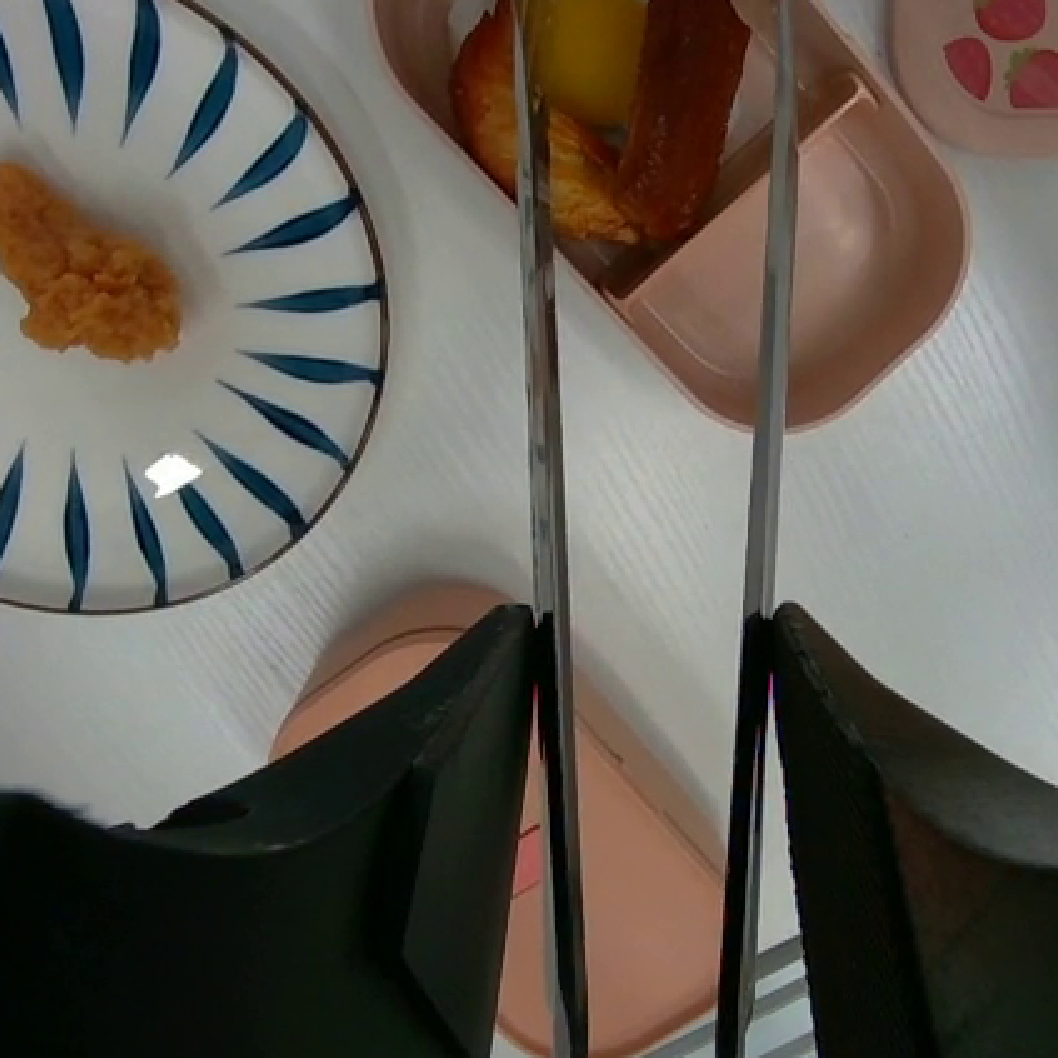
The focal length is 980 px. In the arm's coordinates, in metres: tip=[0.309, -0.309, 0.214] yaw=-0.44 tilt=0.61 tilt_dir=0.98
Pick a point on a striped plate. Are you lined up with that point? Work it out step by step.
Striped plate: at (68, 481)
Where the gripper would land if lowered straight down: (594, 406)
Gap right in the picture ≈ -0.176 m
Gap up in the picture ≈ -0.021 m
Picture right, in the arm's axes = (cos(yaw), sin(yaw)) = (cos(-0.44), sin(-0.44)) = (0.905, -0.426)
Picture up, in the arm's axes = (-sin(yaw), cos(yaw)) = (0.426, 0.905)
Move = gap right × picture right + gap up × picture up = -0.176 × (0.905, -0.426) + (-0.021) × (0.426, 0.905) = (-0.168, 0.056) m
Goal = tip + move = (0.309, -0.309) + (-0.168, 0.056) = (0.141, -0.253) m
Length of the move = √((-0.168)² + 0.056²) = 0.177 m
Lined up (within 0.02 m)? 0.177 ≥ 0.02, so no
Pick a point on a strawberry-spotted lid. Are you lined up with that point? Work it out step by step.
Strawberry-spotted lid: at (1046, 13)
Where the gripper would land if lowered straight down: (594, 406)
Gap right in the picture ≈ 0.143 m
Gap up in the picture ≈ 0.124 m
Picture right, in the arm's axes = (cos(yaw), sin(yaw)) = (cos(-0.44), sin(-0.44)) = (0.905, -0.426)
Picture up, in the arm's axes = (-sin(yaw), cos(yaw)) = (0.426, 0.905)
Move = gap right × picture right + gap up × picture up = 0.143 × (0.905, -0.426) + 0.124 × (0.426, 0.905) = (0.182, 0.051) m
Goal = tip + move = (0.309, -0.309) + (0.182, 0.051) = (0.491, -0.258) m
Length of the move = √(0.182² + 0.051²) = 0.189 m
Lined up (within 0.02 m)? 0.189 ≥ 0.02, so no
